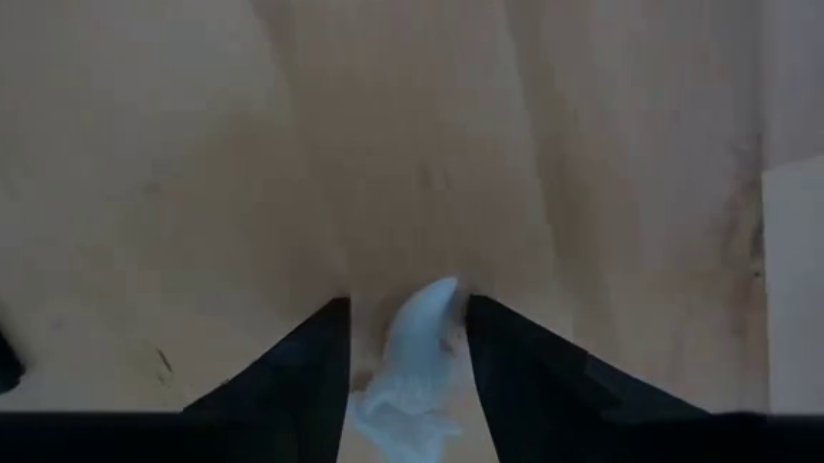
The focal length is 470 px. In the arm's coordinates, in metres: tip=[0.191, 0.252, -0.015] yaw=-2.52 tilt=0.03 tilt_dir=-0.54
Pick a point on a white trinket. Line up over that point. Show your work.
White trinket: pixel (412, 366)
Where the gripper would land: (414, 312)
Error right in the image: about -0.001 m
Error up in the image: about -0.009 m
Image right, in the arm's axes = (cos(yaw), sin(yaw)) = (cos(-2.52), sin(-2.52)) = (-0.813, -0.582)
Image up, in the arm's axes = (-sin(yaw), cos(yaw)) = (0.582, -0.813)
Move = error right * image right + error up * image up = -0.001 * (-0.813, -0.582) + (-0.009) * (0.582, -0.813) = (-0.004, 0.008) m
Goal = tip + move = (0.191, 0.252) + (-0.004, 0.008) = (0.187, 0.260) m
Length of the move = sqrt((-0.004)^2 + 0.008^2) = 0.009 m
Lined up to begin with (within 0.02 m)? 0.009 < 0.02, so yes
